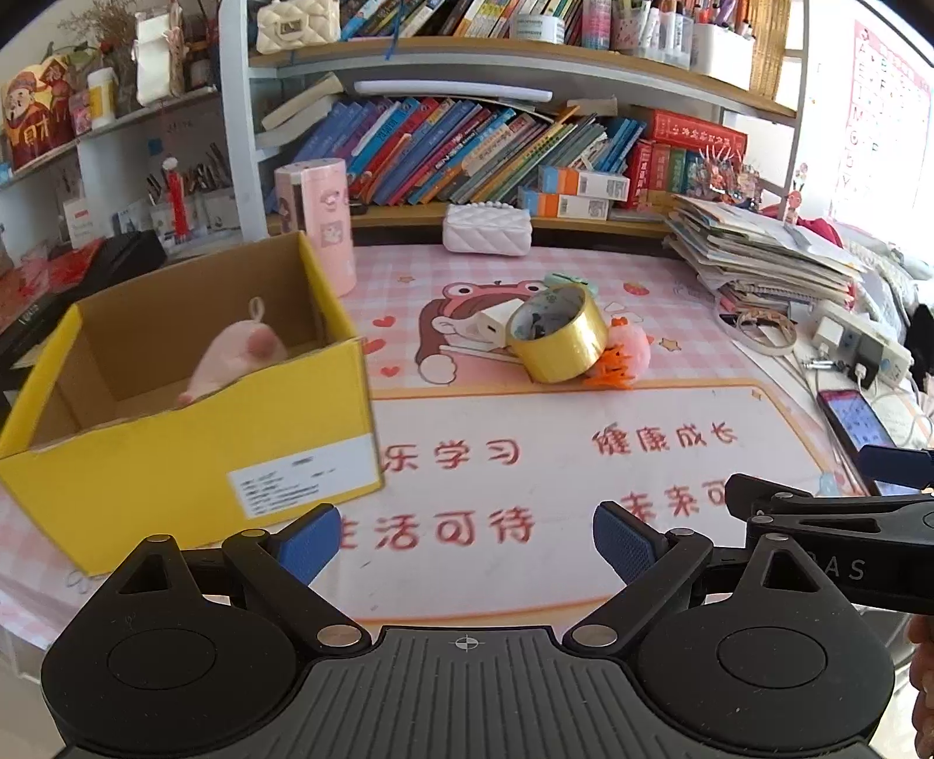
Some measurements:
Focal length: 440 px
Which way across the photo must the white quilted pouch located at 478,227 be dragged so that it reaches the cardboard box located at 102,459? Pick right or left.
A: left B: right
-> A
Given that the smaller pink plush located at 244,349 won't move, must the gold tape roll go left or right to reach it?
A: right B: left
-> B
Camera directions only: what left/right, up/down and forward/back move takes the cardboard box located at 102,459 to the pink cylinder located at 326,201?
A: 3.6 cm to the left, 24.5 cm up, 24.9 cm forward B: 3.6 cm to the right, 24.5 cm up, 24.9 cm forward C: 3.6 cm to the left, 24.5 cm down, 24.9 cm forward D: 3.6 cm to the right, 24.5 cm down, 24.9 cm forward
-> B
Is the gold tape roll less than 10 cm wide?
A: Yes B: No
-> A
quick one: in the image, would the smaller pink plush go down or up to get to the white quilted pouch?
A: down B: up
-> B
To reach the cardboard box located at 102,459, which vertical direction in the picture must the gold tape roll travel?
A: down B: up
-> A
